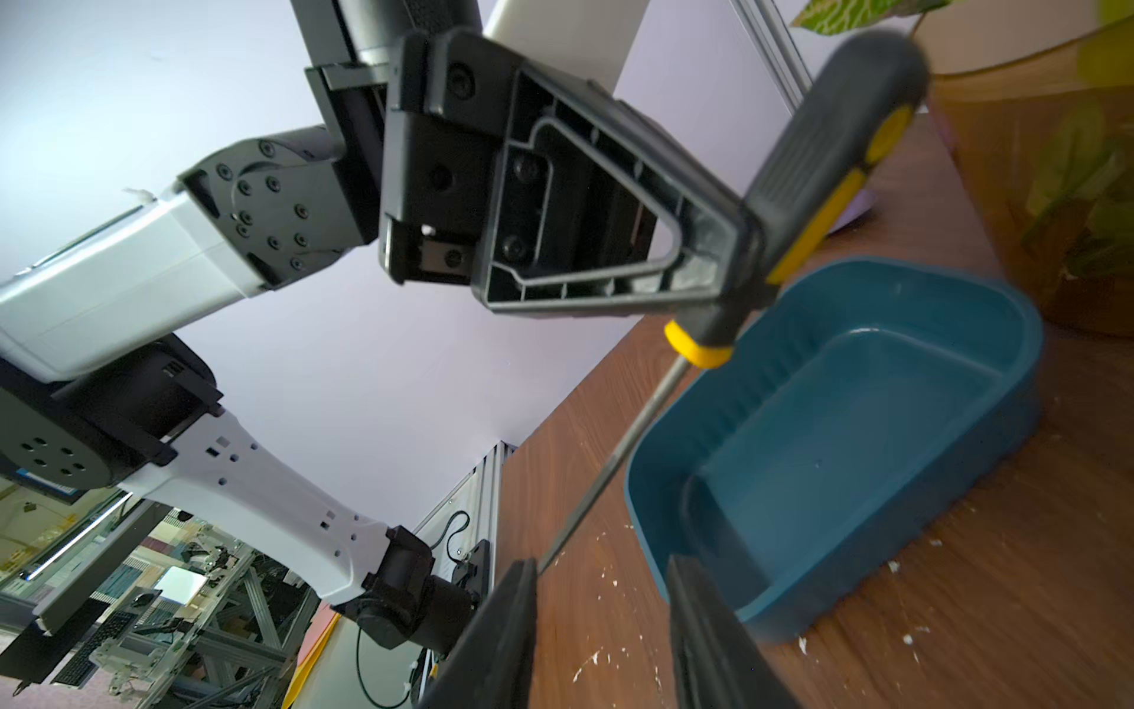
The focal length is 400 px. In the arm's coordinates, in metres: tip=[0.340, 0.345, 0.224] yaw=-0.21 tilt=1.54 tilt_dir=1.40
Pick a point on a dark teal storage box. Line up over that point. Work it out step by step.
Dark teal storage box: pixel (860, 441)
Spot straight below the gripper: below the picture
Offset right in the picture ≈ 0.076 m
Offset up in the picture ≈ 0.154 m
Picture right, in the arm's axes = (cos(yaw), sin(yaw)) = (cos(-0.21), sin(-0.21)) = (0.978, -0.208)
Picture up, in the arm's axes = (-sin(yaw), cos(yaw)) = (0.208, 0.978)
Move = offset right · picture right + offset up · picture up = 0.076 · (0.978, -0.208) + 0.154 · (0.208, 0.978) = (0.106, 0.135) m
Goal = tip + move = (0.340, 0.345) + (0.106, 0.135) = (0.446, 0.480) m
Distance to move = √(0.106² + 0.135²) = 0.172 m
Lined up before moving (within 0.02 m)? 0.172 ≥ 0.02, so no
